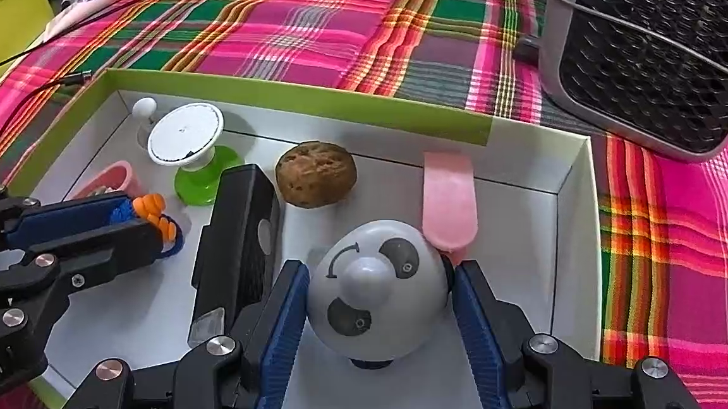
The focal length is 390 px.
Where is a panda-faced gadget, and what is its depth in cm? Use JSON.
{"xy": [380, 291], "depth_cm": 10.3}
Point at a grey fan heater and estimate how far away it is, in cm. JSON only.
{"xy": [667, 15], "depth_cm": 11.5}
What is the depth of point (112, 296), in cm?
12.7
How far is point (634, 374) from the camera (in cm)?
6.2
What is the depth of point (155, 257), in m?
0.127
